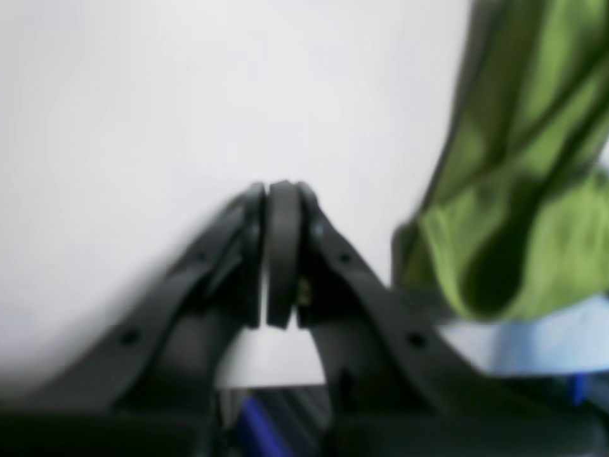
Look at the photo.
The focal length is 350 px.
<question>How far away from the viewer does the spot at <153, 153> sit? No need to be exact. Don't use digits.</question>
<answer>eleven centimetres</answer>
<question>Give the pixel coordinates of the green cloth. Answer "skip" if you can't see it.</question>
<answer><533, 209></answer>
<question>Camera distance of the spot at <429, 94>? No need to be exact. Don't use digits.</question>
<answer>sixteen centimetres</answer>
